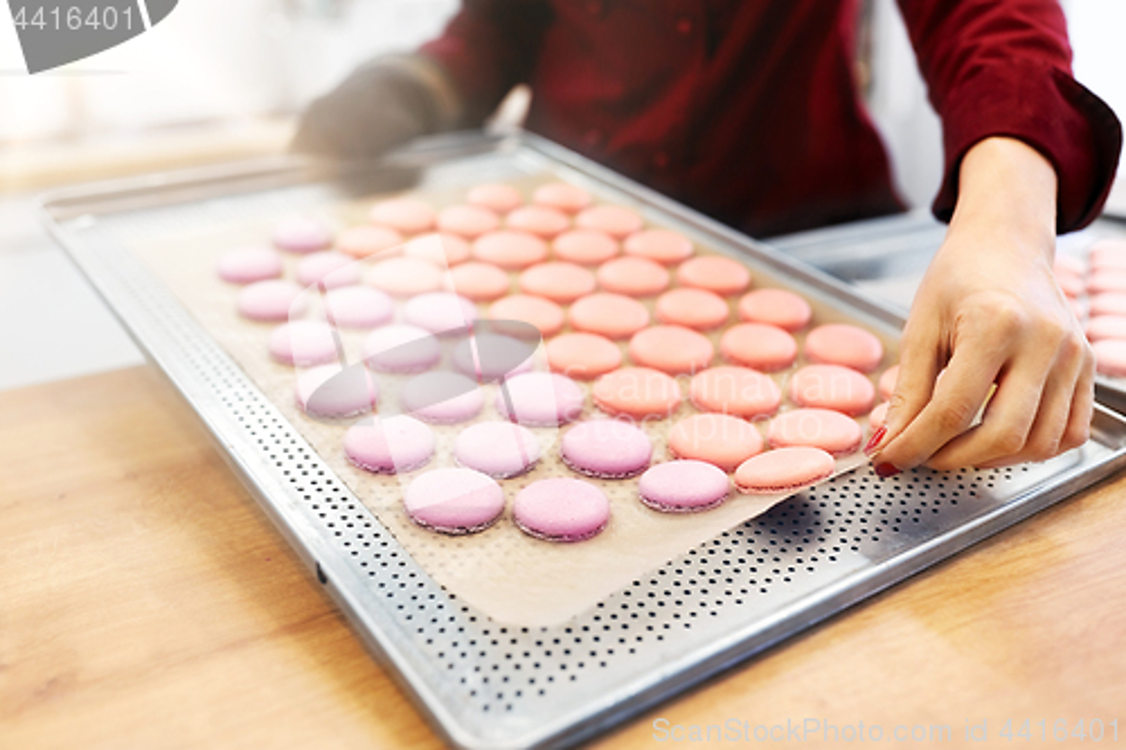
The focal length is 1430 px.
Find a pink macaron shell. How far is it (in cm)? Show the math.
Position in the image: (782, 471)
Opposite edges: (735, 480), (834, 462)
Apparent size = √((834 - 735)² + (480 - 462)²) = 101 px
Physical size ≈ 4.2 cm
Distance = focal length · physical size / apparent size = 1430 · 4.2 / 101 = 59.5 cm
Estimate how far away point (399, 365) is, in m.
0.686
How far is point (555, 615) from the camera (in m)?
0.527
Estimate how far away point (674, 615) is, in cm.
53.1
